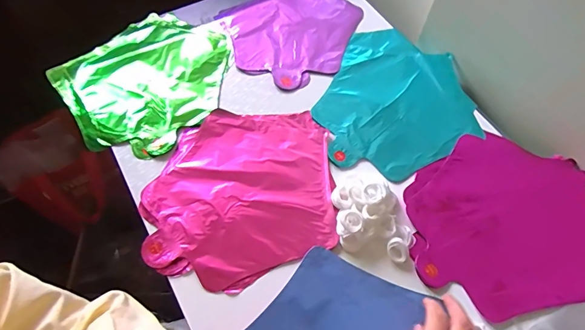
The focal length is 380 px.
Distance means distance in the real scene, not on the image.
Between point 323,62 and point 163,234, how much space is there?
1.153 feet

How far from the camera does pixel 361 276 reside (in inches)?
17.30

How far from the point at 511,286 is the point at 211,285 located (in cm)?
34.0

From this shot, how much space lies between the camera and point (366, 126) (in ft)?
1.790

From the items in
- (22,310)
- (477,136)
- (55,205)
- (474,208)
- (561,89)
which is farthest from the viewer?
(55,205)

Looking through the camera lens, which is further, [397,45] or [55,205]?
[55,205]

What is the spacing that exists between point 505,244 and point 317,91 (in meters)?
0.323

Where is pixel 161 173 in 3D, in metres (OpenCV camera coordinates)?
(-0.171, 0.011, 0.499)

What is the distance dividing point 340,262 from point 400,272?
2.84 inches

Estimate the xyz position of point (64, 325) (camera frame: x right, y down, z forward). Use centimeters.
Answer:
(-20.5, 14.4, 34.2)

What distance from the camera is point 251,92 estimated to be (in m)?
0.572

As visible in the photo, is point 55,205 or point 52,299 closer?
point 52,299

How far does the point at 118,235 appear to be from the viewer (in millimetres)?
1024

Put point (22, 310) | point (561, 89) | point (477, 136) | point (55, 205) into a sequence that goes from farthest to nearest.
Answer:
point (55, 205) > point (561, 89) > point (477, 136) > point (22, 310)

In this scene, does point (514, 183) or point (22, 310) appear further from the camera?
point (514, 183)

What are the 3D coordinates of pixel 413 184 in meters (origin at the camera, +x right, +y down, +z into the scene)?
(0.159, 0.026, 0.500)

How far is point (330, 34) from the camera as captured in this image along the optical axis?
0.636m

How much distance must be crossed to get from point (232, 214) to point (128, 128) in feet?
0.654

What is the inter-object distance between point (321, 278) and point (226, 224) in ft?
0.429

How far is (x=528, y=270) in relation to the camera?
436mm

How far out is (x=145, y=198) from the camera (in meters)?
0.477

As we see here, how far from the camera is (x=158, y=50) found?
2.000 feet

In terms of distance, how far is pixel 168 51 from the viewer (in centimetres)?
60.5
